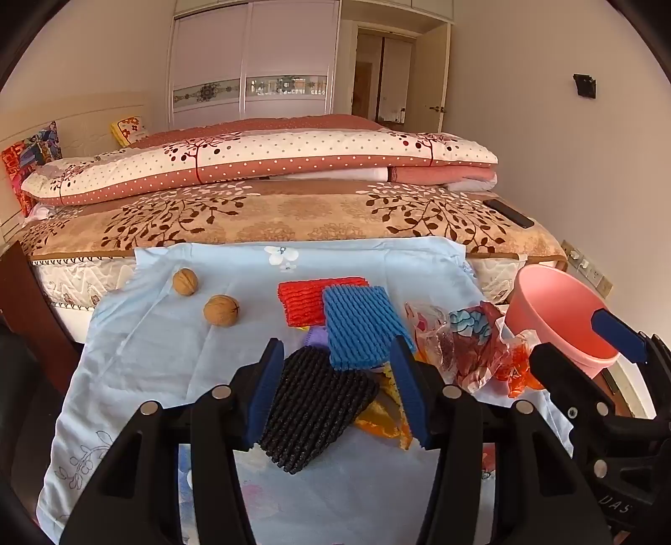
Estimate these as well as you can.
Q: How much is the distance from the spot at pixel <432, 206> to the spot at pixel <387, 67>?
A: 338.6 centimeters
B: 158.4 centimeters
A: A
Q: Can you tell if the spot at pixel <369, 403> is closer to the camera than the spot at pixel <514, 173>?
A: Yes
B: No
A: A
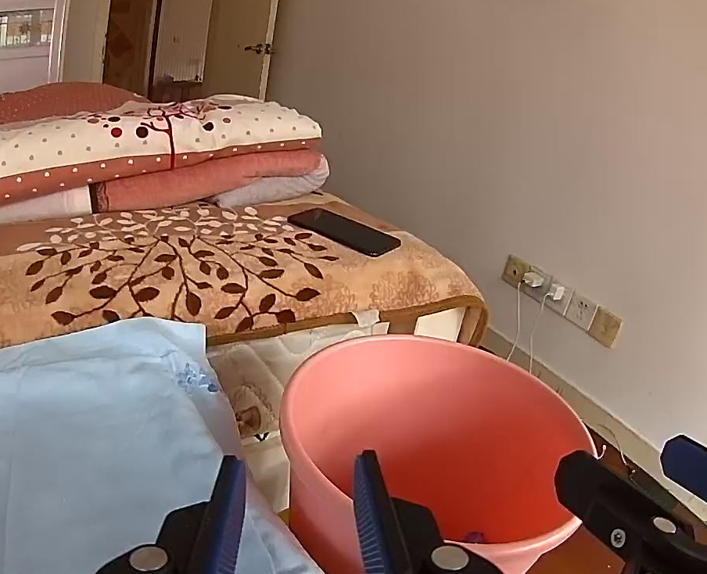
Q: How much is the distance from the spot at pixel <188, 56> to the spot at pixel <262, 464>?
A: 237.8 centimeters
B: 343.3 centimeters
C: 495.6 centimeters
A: B
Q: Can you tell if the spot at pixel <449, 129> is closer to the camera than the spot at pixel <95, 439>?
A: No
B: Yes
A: A
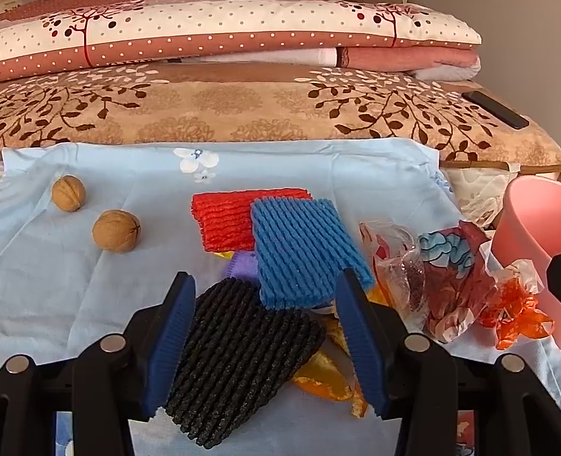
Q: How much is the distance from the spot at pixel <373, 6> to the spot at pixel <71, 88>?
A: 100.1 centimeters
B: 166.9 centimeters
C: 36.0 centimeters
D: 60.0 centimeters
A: D
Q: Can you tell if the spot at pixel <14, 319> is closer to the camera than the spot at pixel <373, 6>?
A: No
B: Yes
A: B
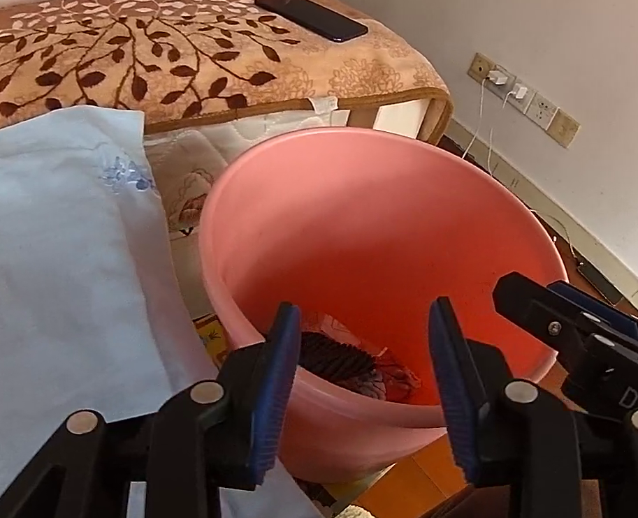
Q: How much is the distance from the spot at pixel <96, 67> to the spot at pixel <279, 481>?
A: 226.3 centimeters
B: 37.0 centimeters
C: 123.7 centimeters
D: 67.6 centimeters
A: B
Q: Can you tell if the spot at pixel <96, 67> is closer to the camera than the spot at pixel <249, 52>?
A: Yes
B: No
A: A
